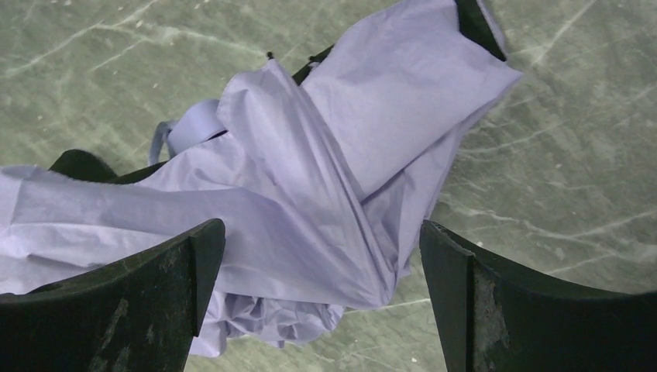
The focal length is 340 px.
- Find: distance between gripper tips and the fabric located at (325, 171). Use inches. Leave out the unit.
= 1.4
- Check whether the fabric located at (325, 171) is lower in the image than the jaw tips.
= no
